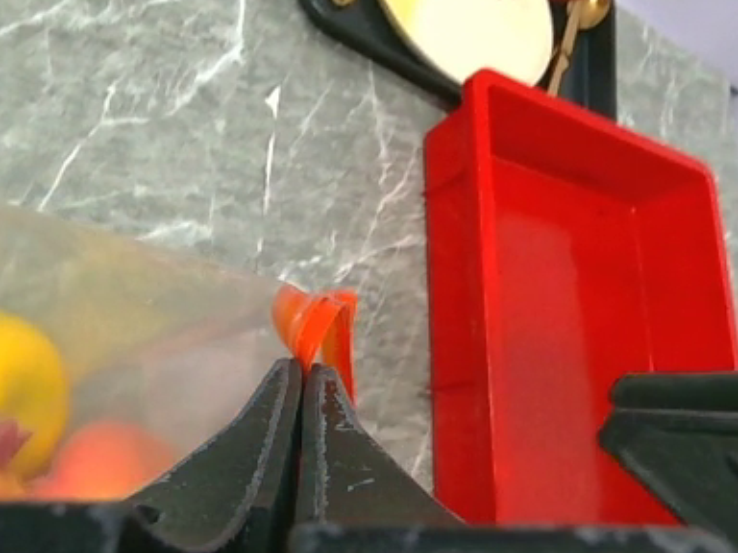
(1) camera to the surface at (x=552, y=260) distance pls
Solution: 632 mm or so.
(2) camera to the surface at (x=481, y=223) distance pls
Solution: 486 mm or so.
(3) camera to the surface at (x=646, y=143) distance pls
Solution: 623 mm or so.
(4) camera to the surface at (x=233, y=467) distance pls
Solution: 90 mm or so.
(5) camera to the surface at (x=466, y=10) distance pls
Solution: 644 mm or so.
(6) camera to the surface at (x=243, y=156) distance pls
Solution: 484 mm or so.
